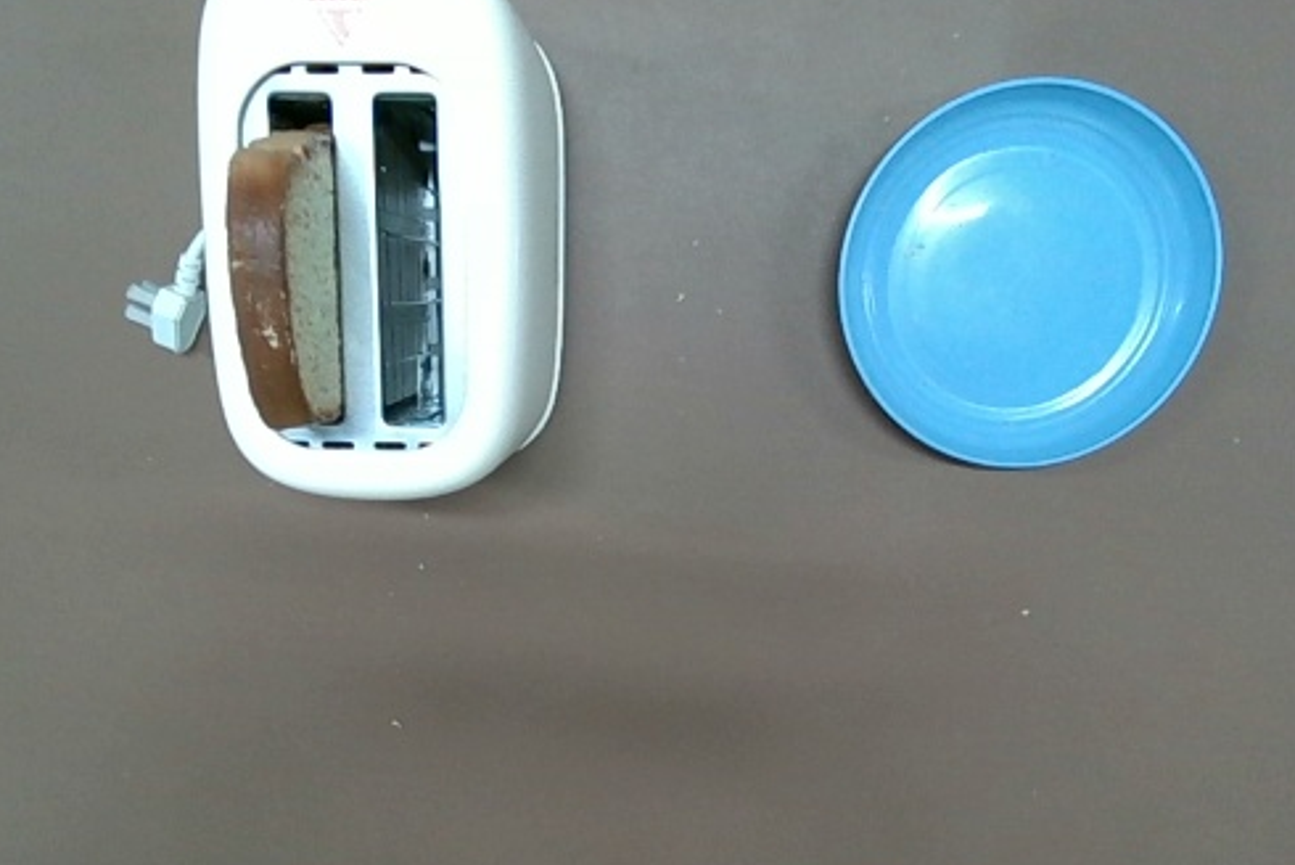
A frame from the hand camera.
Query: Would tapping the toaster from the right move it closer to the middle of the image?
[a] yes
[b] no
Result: [b]
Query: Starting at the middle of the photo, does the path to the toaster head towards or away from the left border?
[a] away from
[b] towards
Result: [b]
